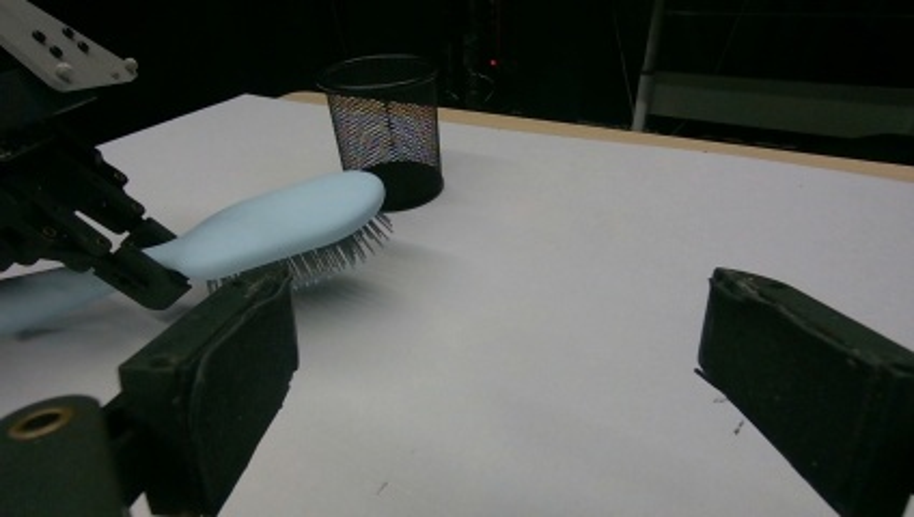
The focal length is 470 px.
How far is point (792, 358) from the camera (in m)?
0.071
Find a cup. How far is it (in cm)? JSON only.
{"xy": [378, 87], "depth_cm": 30.7}
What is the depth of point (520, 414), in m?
0.211
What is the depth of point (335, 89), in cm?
31.4
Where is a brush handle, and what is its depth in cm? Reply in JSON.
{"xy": [39, 296], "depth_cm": 24.7}
